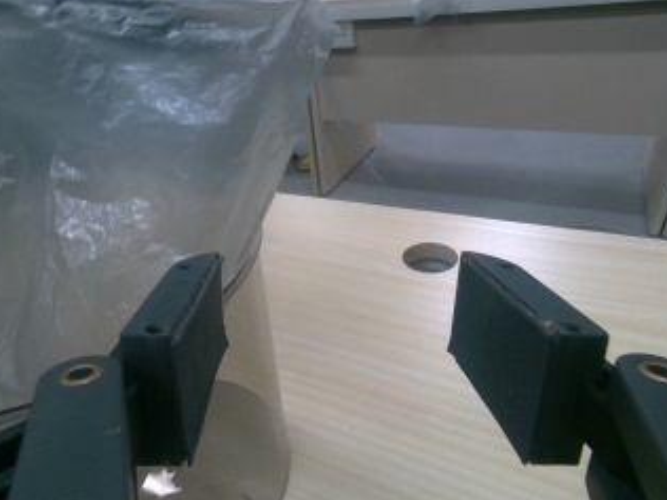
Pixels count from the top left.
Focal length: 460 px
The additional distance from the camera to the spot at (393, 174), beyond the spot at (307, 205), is 155.9 cm.
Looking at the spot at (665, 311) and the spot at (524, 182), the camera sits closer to the spot at (665, 311).
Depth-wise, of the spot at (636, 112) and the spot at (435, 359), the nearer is the spot at (435, 359).
